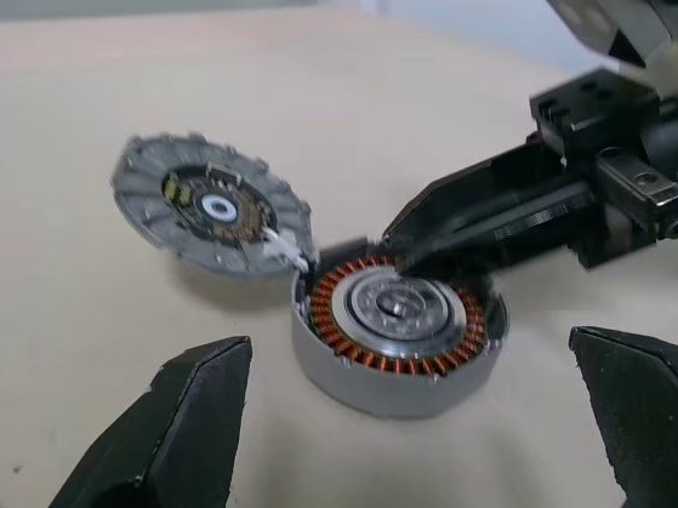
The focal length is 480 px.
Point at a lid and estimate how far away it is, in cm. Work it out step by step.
Position in the image: (206, 203)
Endpoints: (116, 167), (313, 246)
Span in pixels = sqrt((313 - 116)^2 + (246 - 167)^2) = 212 px
True span ≈ 8.5 cm
Distance = focal length * true span / span in pixels = 480 * 8.5 / 212 = 19.2 cm
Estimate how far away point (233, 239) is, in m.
0.20
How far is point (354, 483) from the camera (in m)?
0.16
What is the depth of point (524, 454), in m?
0.18
